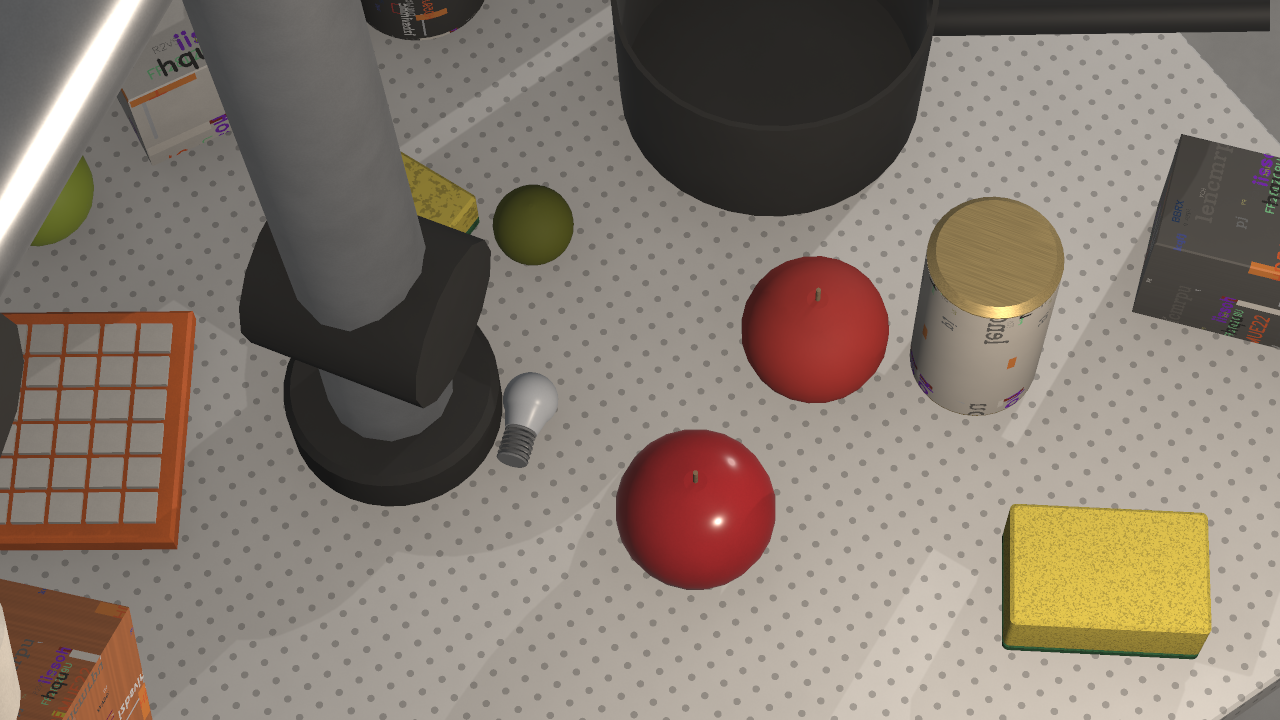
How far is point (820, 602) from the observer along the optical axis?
4.290ft

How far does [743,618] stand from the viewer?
51.38 inches

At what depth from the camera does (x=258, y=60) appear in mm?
965

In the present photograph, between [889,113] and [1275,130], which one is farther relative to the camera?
[1275,130]

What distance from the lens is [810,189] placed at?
4.519 feet

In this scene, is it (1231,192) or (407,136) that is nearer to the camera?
(1231,192)

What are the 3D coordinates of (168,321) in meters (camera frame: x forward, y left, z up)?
(1.367, 0.247, 0.020)

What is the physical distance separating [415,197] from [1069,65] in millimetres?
368

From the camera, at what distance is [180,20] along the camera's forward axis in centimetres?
138.1

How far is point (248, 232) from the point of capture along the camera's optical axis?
1.40 meters

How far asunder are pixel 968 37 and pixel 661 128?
0.653 ft

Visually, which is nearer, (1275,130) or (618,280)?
(618,280)

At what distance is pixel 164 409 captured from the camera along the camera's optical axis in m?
1.34

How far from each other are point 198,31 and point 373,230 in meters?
0.17

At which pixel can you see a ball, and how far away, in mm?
(533,225), 1357 mm

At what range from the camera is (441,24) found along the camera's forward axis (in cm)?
143.7

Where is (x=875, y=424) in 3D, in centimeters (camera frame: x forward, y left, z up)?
(134.9, -12.2, -3.3)

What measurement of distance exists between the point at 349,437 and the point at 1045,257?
357 millimetres

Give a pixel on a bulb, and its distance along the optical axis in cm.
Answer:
[525, 416], 132.8 cm
